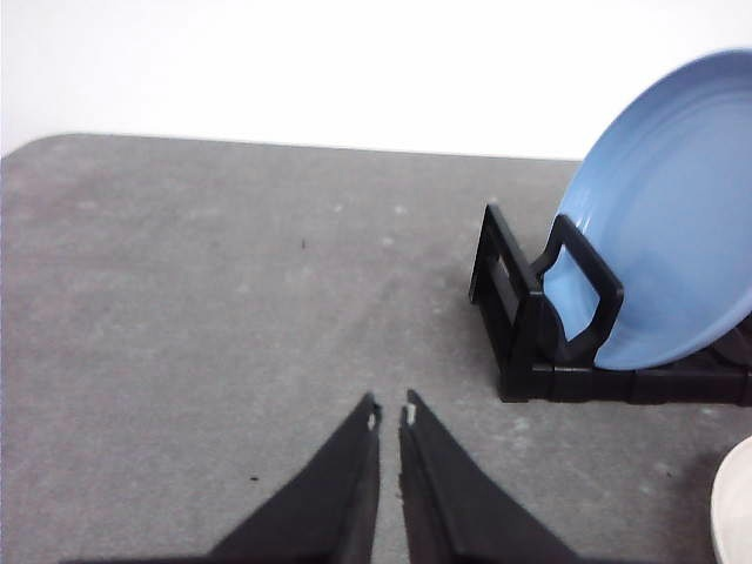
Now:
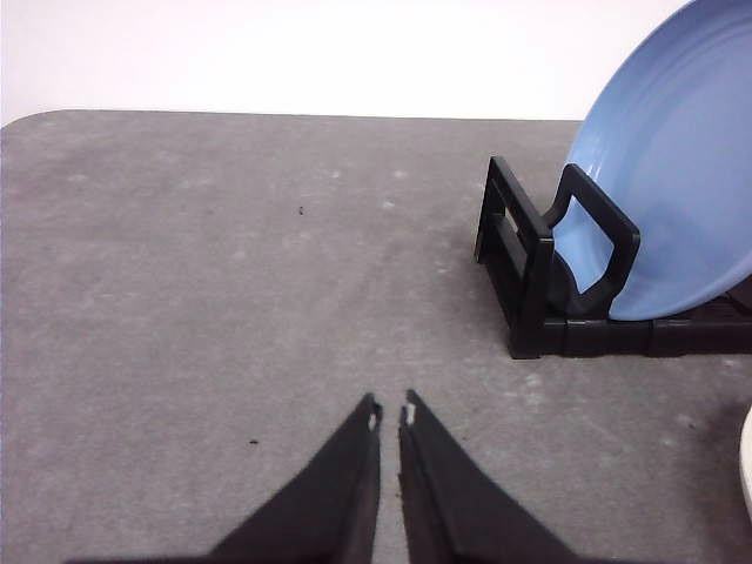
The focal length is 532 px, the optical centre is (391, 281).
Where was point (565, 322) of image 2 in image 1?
[553, 369]
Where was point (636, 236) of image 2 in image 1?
[620, 292]
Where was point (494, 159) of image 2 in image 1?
[489, 207]
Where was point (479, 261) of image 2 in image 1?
[474, 302]
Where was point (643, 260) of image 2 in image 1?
[627, 311]
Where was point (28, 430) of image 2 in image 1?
[40, 461]
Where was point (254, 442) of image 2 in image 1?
[254, 479]
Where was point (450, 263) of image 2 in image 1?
[445, 303]
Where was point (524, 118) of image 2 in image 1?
[521, 156]
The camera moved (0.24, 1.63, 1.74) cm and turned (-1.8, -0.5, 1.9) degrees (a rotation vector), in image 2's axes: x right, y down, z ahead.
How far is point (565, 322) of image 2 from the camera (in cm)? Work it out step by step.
Same point in image 1: (553, 369)
Lens distortion: small
With the camera's turn undone = (553, 369) rotated by (1.8, 0.5, -1.9) degrees = (560, 347)
Parallax in y = 347 - 322 = 25 px
Pixels from centre = 347 - 281 = 66 px
Depth = (focal length · move down - pixels from centre · move ahead) / parallax = (532 · 1.63 - 66 · 1.74) / 25 = (867.16 - 114.84) / 25 = 752.32 / 25 = 30.1 cm
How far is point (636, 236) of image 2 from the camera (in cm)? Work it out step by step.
Same point in image 1: (620, 292)
Lens distortion: small
With the camera's turn undone = (620, 292) rotated by (1.8, 0.5, -1.9) degrees = (626, 268)
Parallax in y = 268 - 236 = 32 px
Pixels from centre = 268 - 281 = -13 px
Depth = (focal length · move down - pixels from centre · move ahead) / parallax = (532 · 1.63 - (-13) · 1.74) / 32 = (867.16 - (-22.62)) / 32 = 889.78 / 32 = 27.8 cm
